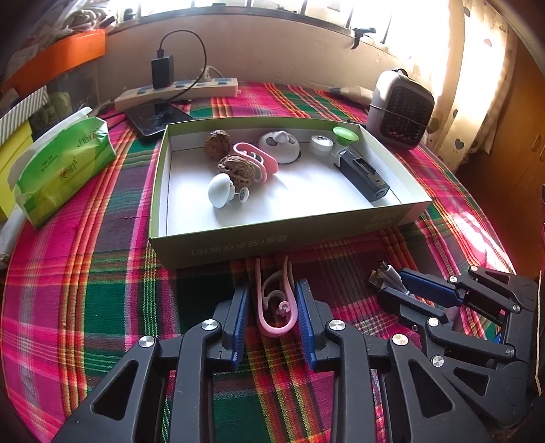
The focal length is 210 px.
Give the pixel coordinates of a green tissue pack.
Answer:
[64,167]

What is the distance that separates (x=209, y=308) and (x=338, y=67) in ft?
2.136

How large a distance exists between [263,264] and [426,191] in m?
0.258

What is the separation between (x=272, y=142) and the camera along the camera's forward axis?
7.83 inches

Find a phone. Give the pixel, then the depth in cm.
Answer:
[157, 117], 23.6 cm

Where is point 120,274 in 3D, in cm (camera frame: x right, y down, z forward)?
(-10.5, 2.9, 11.6)

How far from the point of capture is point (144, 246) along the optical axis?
132mm

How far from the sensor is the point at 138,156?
0.628 feet

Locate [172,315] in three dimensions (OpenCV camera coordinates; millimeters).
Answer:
(-60, 50, 109)

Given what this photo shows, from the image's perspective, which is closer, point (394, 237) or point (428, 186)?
point (394, 237)

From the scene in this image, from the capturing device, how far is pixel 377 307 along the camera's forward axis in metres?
0.130

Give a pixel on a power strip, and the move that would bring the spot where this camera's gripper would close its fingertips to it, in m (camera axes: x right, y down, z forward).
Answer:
[177,90], offset (-0.173, -0.293, 0.162)

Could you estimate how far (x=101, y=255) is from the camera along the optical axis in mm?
120

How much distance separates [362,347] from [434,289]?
96 millimetres

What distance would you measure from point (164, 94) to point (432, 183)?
495mm

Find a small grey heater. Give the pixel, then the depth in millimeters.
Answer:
(402, 111), 248 millimeters

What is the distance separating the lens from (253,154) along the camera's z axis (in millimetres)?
189

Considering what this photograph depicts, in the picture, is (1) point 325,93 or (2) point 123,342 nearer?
(2) point 123,342

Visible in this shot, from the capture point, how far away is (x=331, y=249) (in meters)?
0.154

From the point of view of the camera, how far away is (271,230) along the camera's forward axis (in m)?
0.120

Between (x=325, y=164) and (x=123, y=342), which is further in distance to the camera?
(x=325, y=164)

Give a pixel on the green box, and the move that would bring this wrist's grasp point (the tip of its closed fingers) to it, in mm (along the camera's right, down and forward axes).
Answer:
(272,242), offset (0, -28, 0)

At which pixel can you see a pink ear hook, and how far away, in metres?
(275, 300), 0.125 metres
